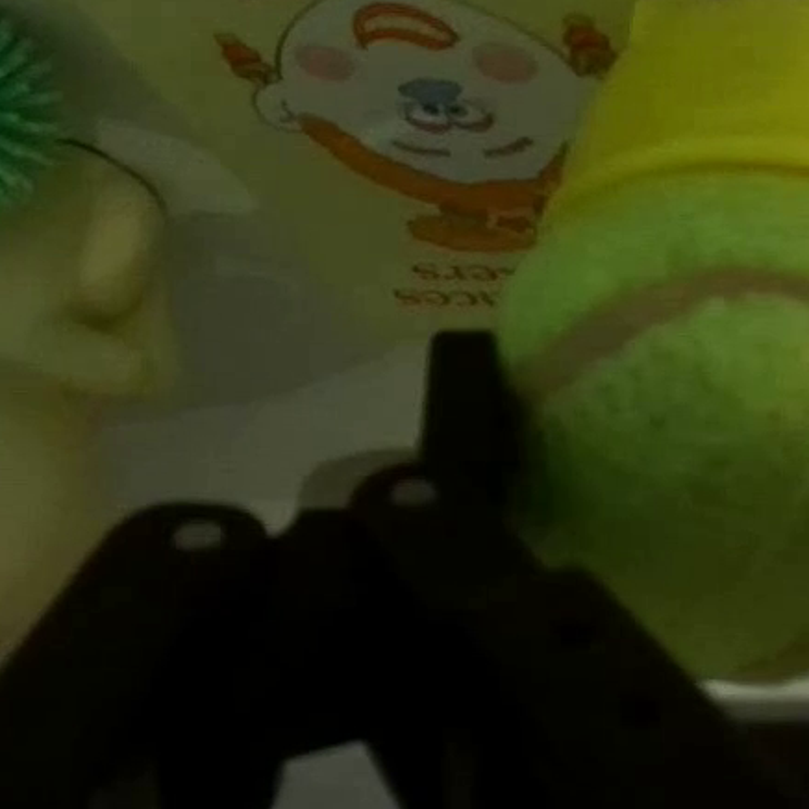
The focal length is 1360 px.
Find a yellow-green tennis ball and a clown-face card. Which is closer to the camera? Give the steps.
Yellow-green tennis ball: at (737, 323), depth ≈ 14.7 cm
Clown-face card: at (367, 2), depth ≈ 20.3 cm
Comparison: 14.7 < 20.3
Closer: yellow-green tennis ball
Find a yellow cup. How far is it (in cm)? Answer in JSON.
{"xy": [761, 82], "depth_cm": 16.9}
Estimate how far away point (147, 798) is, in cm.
9.3
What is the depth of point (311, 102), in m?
0.231
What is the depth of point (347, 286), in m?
0.295
